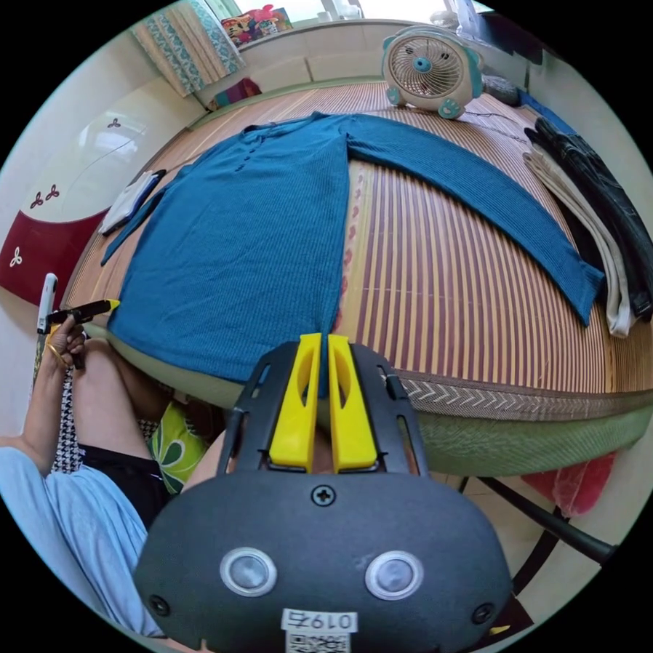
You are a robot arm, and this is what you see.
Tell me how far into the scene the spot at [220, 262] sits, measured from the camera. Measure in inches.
12.7 inches.

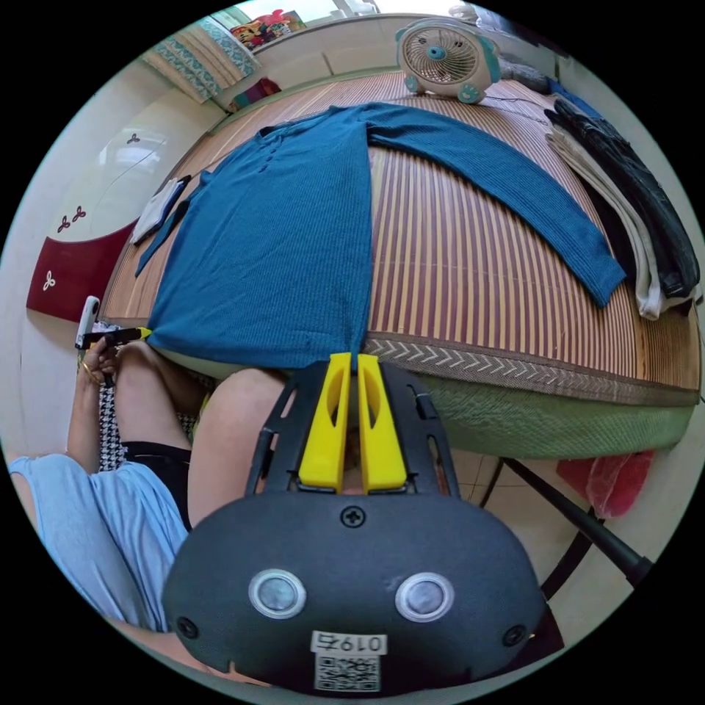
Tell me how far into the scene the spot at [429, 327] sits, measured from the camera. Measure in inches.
8.5 inches.

